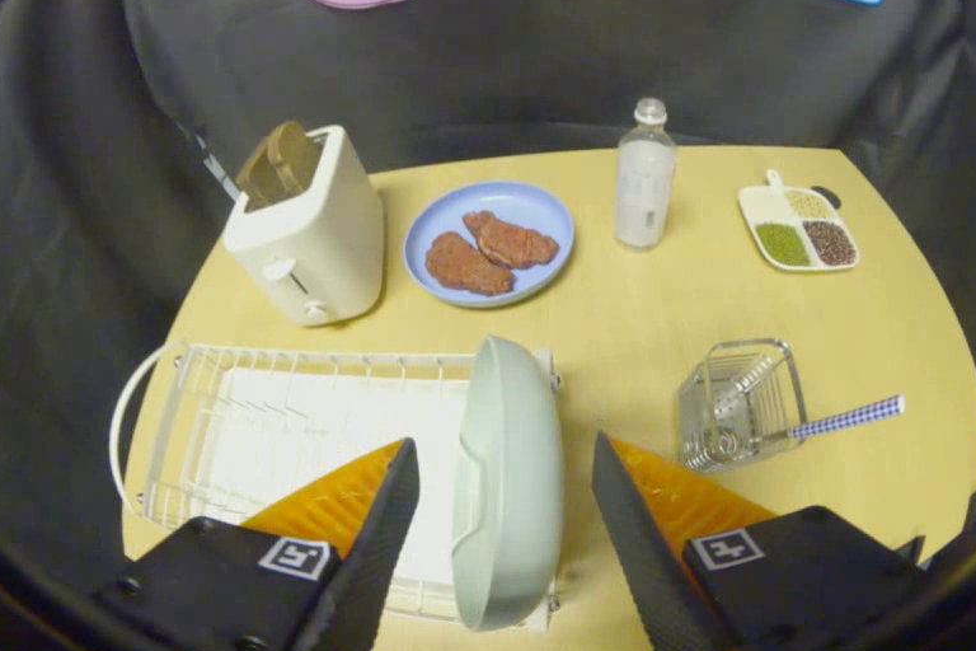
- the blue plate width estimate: 21.0 cm
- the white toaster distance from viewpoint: 36.8 cm
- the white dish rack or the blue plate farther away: the blue plate
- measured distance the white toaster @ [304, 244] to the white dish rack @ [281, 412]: 21.8 cm
